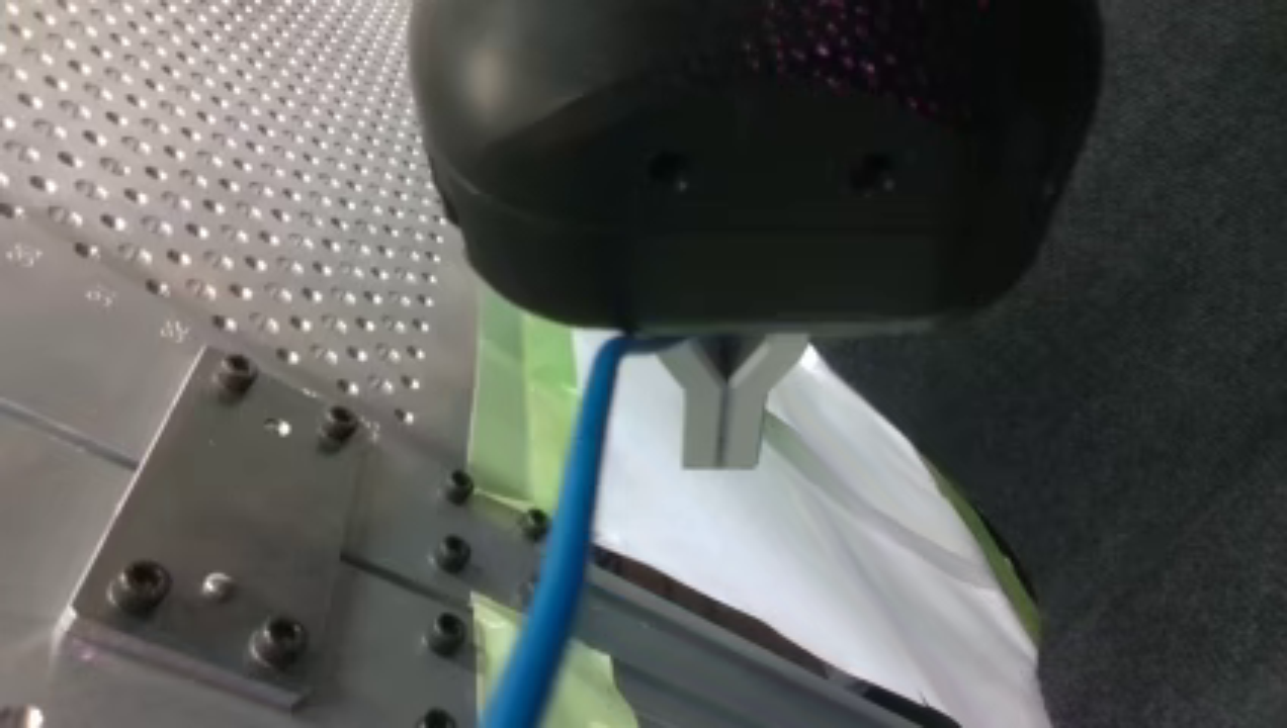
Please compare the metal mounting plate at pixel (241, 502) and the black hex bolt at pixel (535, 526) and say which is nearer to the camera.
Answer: the metal mounting plate
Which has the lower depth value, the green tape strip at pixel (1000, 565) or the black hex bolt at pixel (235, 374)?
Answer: the black hex bolt
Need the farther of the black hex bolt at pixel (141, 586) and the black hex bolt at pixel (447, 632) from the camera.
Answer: the black hex bolt at pixel (447, 632)
